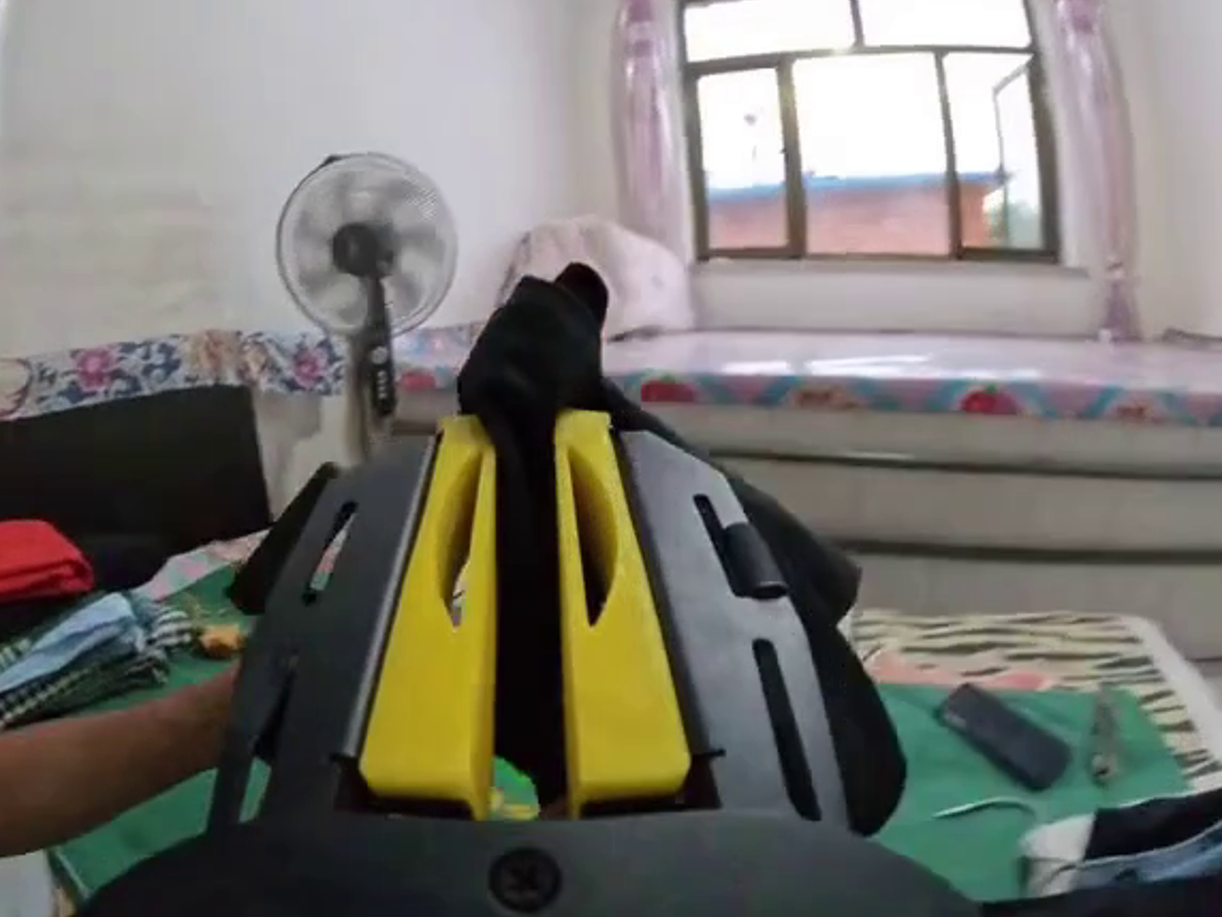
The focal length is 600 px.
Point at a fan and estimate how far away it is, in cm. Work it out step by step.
Location: (364, 251)
Endpoints: (312, 318), (450, 225)
Span in the image = sqrt((450 - 312)**2 + (318 - 225)**2) = 166 px
True span ~ 43.8 cm
Depth = focal length * true span / span in the image = 600 * 43.8 / 166 = 158.3 cm
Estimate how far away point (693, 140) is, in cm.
350.8
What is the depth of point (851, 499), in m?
1.374
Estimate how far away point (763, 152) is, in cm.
332.6
